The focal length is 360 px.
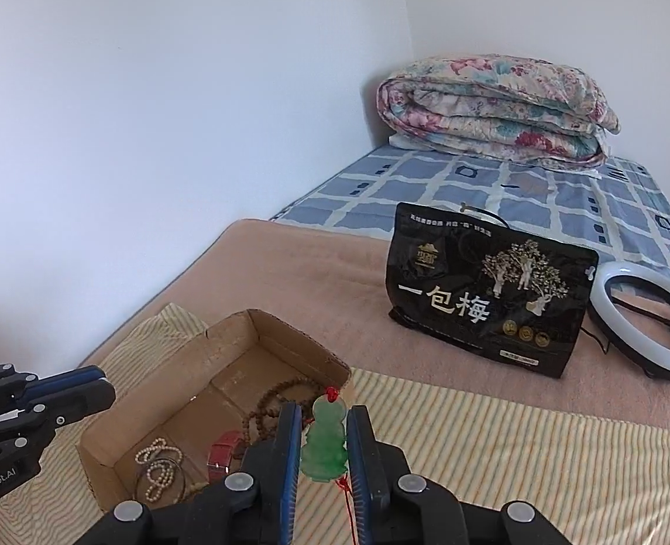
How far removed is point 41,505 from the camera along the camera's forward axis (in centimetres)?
25.7

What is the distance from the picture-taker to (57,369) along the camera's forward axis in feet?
1.431

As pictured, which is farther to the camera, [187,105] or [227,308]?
[187,105]

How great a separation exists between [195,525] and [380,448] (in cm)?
5.5

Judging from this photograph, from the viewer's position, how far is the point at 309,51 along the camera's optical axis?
0.809 meters

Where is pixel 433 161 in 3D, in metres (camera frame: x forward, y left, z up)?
(1.004, -0.291, 0.333)

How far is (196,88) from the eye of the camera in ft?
1.875

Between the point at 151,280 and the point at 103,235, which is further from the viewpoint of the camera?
the point at 151,280

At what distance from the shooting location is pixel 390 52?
116.3 centimetres

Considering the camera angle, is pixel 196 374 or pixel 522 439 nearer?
pixel 522 439

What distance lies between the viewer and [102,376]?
0.576 feet

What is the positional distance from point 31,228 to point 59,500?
14.56 inches

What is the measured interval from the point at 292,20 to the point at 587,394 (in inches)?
36.93

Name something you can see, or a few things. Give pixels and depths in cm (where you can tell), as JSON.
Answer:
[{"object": "ring light", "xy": [653, 322]}, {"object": "striped cloth", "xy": [519, 475], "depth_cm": 26.1}, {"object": "green jade pendant", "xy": [325, 442], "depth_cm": 11.3}]

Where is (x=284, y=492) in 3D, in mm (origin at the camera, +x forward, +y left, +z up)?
(72, 12, -51)

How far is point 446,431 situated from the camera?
0.316m

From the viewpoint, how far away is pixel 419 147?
3.607 feet

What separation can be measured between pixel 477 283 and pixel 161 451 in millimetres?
394
